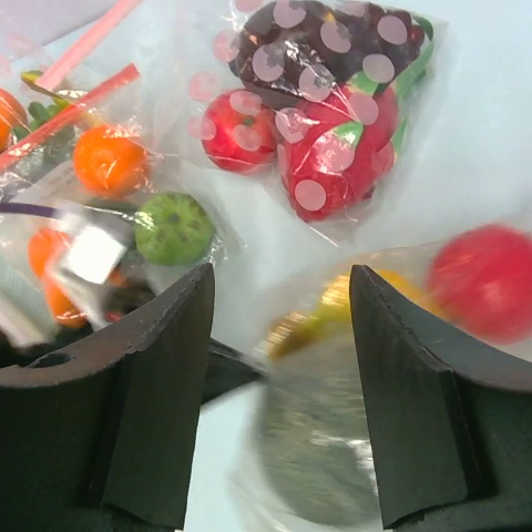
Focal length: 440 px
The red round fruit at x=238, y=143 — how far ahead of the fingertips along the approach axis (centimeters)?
22.3 cm

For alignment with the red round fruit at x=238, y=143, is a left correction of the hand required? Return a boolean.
true

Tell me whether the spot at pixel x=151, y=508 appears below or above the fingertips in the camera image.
below

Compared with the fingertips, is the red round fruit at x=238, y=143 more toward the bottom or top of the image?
top

